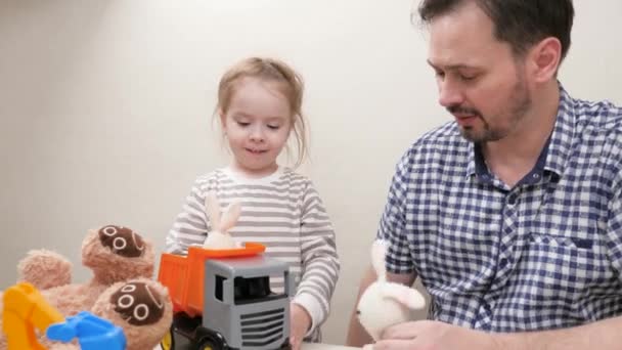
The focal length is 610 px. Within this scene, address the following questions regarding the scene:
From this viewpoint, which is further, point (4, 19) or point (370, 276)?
point (4, 19)

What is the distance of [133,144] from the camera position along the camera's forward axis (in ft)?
4.64

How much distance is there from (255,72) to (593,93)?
2.03ft

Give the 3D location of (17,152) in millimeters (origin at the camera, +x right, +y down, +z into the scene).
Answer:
(-739, -55, 1529)

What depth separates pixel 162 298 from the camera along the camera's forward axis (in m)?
0.58

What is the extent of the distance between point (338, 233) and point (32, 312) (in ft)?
2.66

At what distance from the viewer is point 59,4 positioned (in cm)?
144

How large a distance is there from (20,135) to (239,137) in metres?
0.76

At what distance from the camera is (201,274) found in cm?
74

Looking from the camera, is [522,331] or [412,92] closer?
[522,331]

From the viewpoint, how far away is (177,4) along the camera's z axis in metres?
1.35

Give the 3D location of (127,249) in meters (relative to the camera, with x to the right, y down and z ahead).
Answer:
(-0.21, 0.08, 0.68)

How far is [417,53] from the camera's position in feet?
3.95

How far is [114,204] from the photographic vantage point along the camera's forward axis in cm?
145

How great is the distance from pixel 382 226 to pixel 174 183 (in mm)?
539

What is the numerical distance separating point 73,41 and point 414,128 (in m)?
0.83

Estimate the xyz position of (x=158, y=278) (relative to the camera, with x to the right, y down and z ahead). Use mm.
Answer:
(-211, 143, 835)

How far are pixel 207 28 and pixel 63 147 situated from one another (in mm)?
480

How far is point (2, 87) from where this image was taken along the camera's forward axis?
4.98ft

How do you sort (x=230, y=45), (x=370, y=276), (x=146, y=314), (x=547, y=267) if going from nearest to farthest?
(x=146, y=314) < (x=547, y=267) < (x=370, y=276) < (x=230, y=45)

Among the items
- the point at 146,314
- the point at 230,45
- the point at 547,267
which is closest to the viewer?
the point at 146,314

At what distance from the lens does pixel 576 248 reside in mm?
860

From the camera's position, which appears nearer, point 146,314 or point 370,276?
point 146,314
